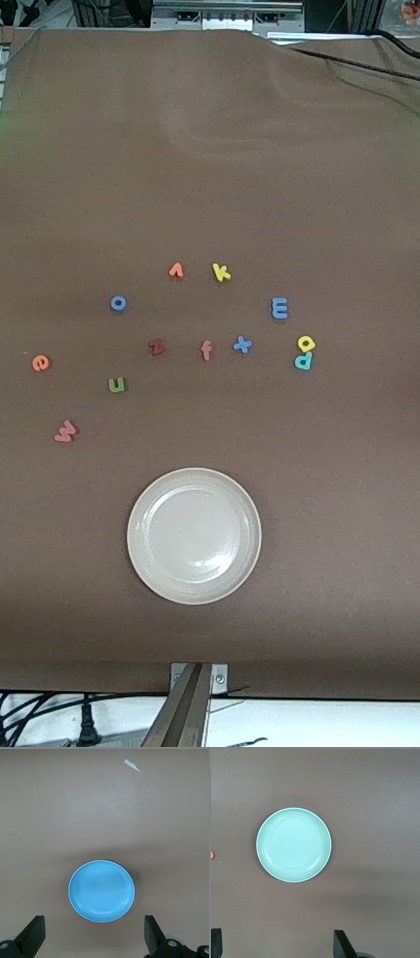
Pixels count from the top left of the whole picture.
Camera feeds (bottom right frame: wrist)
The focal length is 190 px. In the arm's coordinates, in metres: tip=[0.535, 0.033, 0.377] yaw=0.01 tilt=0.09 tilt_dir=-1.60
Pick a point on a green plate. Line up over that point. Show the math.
Green plate: pixel (293, 844)
Going straight down, the gripper lands at: (287, 858)
Offset right in the picture ≈ 0.019 m
Offset up in the picture ≈ 0.041 m
Picture right, in the arm's axes = (cos(yaw), sin(yaw)) = (cos(0.01), sin(0.01)) = (1.000, 0.010)
Picture up, in the arm's axes = (-sin(yaw), cos(yaw)) = (-0.010, 1.000)
Move = offset right · picture right + offset up · picture up = 0.019 · (1.000, 0.010) + 0.041 · (-0.010, 1.000) = (0.019, 0.041) m
Target = tip + move = (0.535, 0.033) + (0.019, 0.041) = (0.554, 0.074) m
Length of the move = √(0.019² + 0.041²) = 0.045 m
Lined up before the move (within 0.02 m)? 0.045 ≥ 0.02, so no
